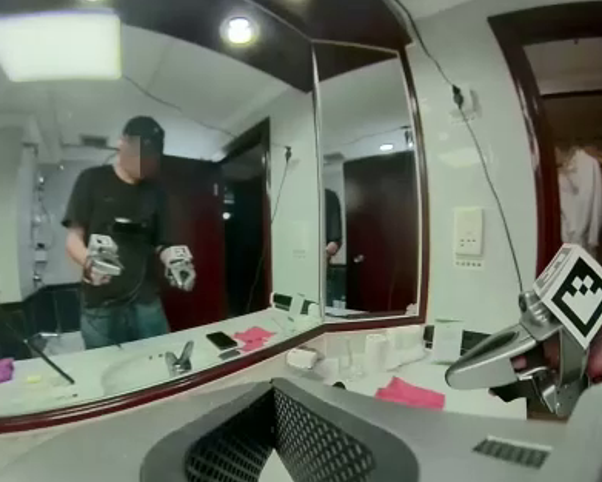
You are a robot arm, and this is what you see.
real distance point column 122, row 425 to point column 293, row 317 (centimetres) = 89.1
farther target (point column 293, row 317, point column 145, row 431) = point column 293, row 317
point column 110, row 399-point column 231, row 331 closer to camera = point column 110, row 399
point column 110, row 399 / point column 145, row 431 distance (centimetres) = 10.7
point column 273, row 473 camera depth (centimetres) = 29.8
sensor-to-point column 427, row 328 distance (centimetres) = 77.0
